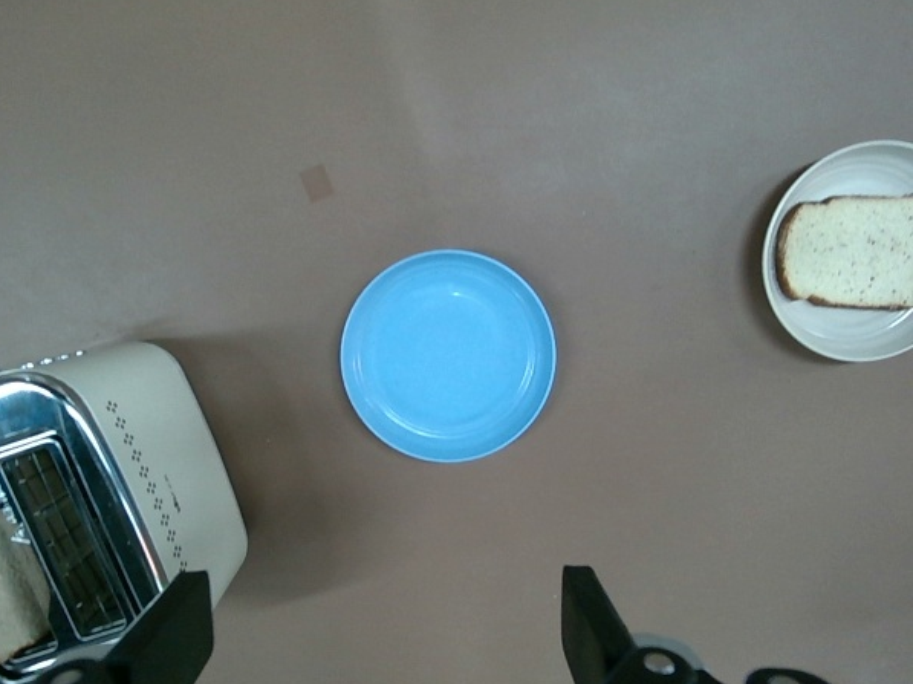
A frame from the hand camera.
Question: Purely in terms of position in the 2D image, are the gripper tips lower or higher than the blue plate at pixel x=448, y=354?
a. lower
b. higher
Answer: a

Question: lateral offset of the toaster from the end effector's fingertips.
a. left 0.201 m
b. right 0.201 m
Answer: a

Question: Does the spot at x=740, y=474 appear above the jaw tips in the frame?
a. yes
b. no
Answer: a

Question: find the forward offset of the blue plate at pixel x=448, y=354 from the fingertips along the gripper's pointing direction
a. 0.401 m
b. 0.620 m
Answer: a

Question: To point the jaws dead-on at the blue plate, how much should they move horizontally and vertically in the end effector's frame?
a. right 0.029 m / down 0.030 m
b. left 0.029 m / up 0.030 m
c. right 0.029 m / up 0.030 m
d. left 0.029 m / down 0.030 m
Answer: c

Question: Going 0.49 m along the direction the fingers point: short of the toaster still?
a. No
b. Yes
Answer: a

